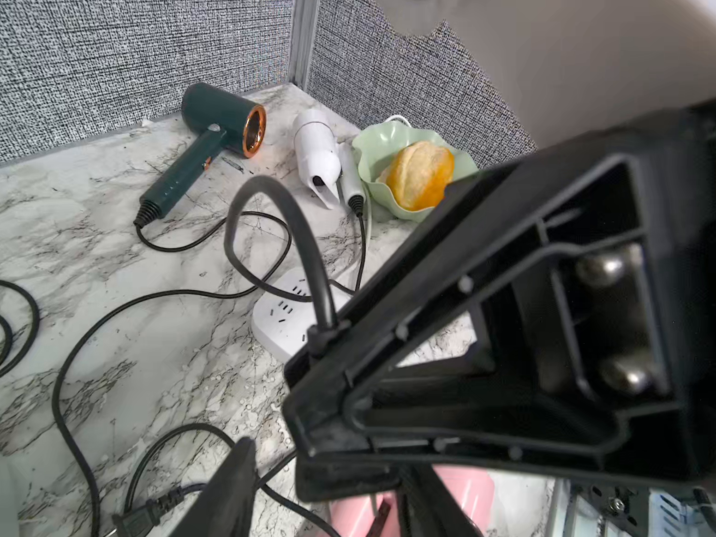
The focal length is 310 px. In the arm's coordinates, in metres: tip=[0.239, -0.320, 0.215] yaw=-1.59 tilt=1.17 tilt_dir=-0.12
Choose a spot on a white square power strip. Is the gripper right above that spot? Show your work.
White square power strip: at (283, 318)
Going straight down, the gripper lands at: (262, 508)
Gap right in the image ~ 0.002 m
Gap up in the image ~ 0.145 m
Image right, in the arm's axes = (cos(yaw), sin(yaw)) = (cos(-1.59), sin(-1.59)) = (-0.019, -1.000)
Image up, in the arm's axes = (-sin(yaw), cos(yaw)) = (1.000, -0.019)
Move = gap right * image right + gap up * image up = 0.002 * (-0.019, -1.000) + 0.145 * (1.000, -0.019) = (0.145, -0.005) m
Target = tip + move = (0.239, -0.320) + (0.145, -0.005) = (0.384, -0.325) m
Distance to move = sqrt(0.145**2 + (-0.005)**2) = 0.145 m
Lined up (within 0.02 m)? 0.145 >= 0.02, so no
